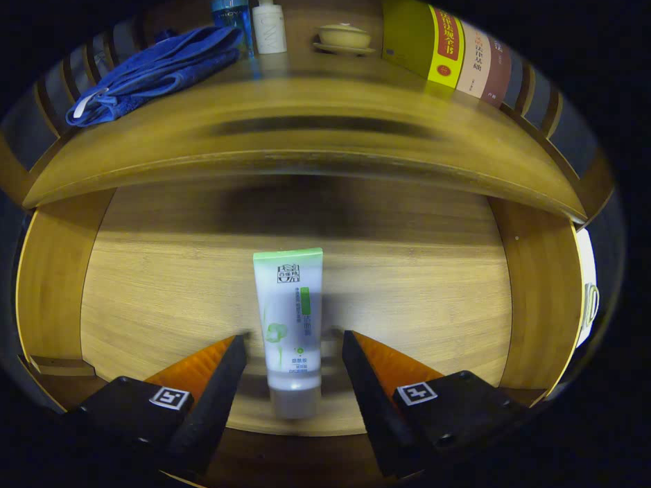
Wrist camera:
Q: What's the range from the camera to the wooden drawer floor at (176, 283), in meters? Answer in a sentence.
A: The estimated depth of the wooden drawer floor at (176, 283) from the camera is 0.164 meters.
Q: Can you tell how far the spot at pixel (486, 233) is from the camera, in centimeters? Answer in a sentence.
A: Looking through the camera, the spot at pixel (486, 233) is about 21.6 centimeters away.
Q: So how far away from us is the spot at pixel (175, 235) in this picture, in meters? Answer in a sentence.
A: The spot at pixel (175, 235) is at a depth of 0.184 meters.
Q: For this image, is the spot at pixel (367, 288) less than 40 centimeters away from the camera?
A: yes
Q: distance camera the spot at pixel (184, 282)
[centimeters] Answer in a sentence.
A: Relative to the camera, the spot at pixel (184, 282) sits at a depth of 16.6 centimeters.
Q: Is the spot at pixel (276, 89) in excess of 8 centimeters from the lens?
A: yes
